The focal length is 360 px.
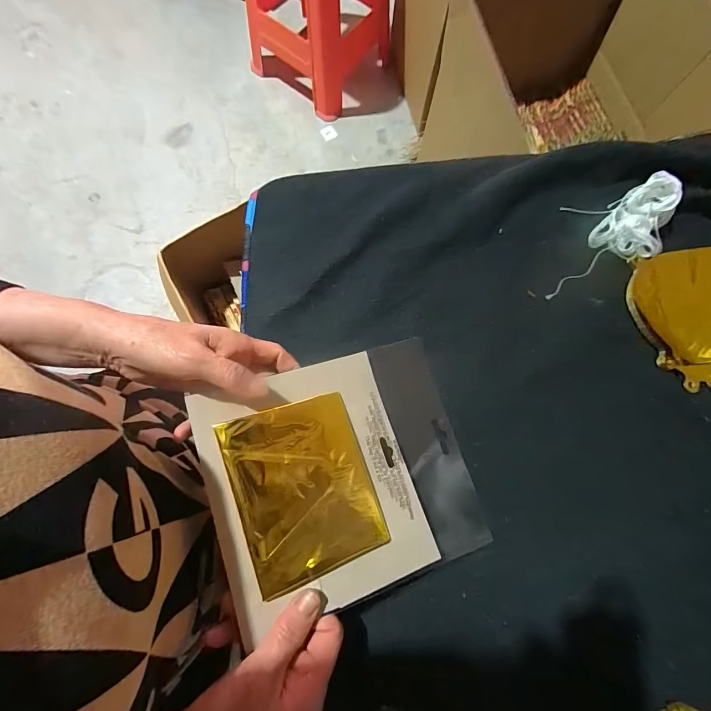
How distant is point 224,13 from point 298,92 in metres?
0.41

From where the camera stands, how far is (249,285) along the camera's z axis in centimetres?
37.5

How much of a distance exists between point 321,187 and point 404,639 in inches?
17.74

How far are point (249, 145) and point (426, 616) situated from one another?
53.36 inches

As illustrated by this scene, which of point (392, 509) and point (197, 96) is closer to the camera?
point (392, 509)

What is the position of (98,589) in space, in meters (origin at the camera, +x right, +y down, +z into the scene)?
(-0.128, 0.117, 0.177)

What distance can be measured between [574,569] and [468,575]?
0.09 metres

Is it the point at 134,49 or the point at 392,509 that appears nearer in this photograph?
the point at 392,509

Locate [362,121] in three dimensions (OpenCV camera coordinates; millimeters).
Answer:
(24, -817, 1243)

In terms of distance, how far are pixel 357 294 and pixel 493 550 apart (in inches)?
10.86

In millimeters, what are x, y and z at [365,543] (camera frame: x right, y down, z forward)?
(8, 151, 286)

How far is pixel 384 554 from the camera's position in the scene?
29.8 cm

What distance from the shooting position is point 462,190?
1.273 feet

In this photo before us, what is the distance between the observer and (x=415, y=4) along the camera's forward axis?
1.06m

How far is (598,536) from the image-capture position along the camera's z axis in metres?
0.32

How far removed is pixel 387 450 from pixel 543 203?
31.4cm

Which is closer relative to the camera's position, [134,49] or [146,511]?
[146,511]

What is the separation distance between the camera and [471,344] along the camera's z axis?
0.36 meters

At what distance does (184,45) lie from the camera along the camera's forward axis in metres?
1.25

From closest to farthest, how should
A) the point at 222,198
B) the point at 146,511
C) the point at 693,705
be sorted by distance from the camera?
the point at 146,511
the point at 693,705
the point at 222,198

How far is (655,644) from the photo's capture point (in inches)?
11.82

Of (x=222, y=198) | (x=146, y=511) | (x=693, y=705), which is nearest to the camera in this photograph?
(x=146, y=511)

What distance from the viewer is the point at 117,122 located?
3.812ft
